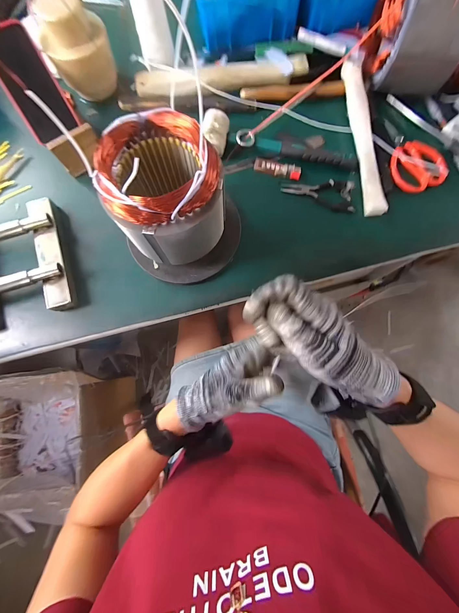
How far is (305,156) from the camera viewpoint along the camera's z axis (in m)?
0.461

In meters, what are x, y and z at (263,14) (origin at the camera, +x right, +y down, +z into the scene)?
(0.065, -0.561, 0.486)

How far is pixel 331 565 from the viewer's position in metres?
0.181

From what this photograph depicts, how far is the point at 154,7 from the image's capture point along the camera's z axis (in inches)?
16.89

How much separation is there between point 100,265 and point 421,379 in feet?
4.540

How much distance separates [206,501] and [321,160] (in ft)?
1.787

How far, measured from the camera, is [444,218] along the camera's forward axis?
1.441ft

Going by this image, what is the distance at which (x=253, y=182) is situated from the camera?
1.539 ft

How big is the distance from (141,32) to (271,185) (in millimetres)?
361

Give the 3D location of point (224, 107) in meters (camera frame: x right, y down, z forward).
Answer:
(-0.009, -0.385, 0.488)

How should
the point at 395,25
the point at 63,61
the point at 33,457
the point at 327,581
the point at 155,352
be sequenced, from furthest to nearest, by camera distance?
the point at 155,352, the point at 33,457, the point at 63,61, the point at 395,25, the point at 327,581

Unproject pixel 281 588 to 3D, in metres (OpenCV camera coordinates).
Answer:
(0.035, 0.189, 0.169)

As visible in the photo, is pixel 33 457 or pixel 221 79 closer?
pixel 221 79

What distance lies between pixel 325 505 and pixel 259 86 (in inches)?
26.07

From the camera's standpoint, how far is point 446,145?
46.7cm

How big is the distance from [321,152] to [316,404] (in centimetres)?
43.0

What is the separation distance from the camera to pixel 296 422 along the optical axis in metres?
0.495

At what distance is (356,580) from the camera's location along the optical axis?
6.90 inches

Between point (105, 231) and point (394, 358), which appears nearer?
point (105, 231)

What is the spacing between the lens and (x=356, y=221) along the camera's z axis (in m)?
0.461

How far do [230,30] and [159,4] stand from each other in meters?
0.143

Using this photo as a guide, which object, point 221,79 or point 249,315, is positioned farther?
point 221,79

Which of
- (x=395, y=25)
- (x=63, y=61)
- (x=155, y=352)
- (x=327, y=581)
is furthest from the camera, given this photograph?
(x=155, y=352)
